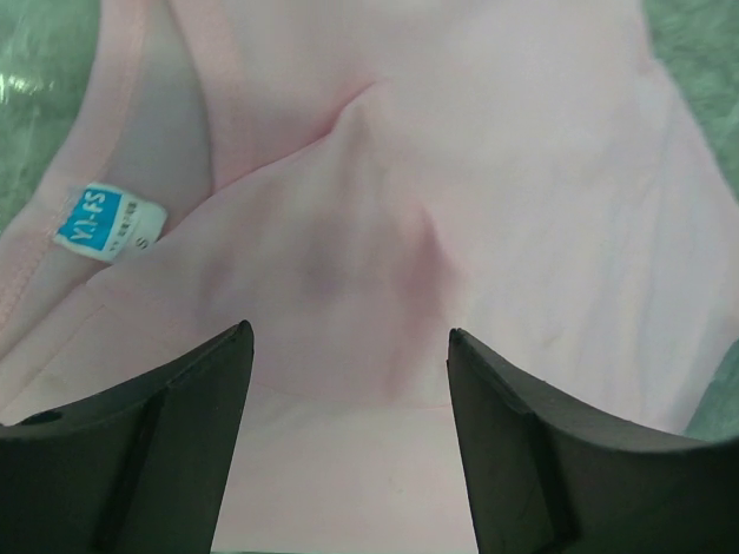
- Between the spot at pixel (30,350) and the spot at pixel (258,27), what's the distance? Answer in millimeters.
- about 135 mm
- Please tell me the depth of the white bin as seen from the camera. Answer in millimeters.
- I don't see a white bin.
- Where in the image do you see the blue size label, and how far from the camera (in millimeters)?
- (109,221), 153 mm
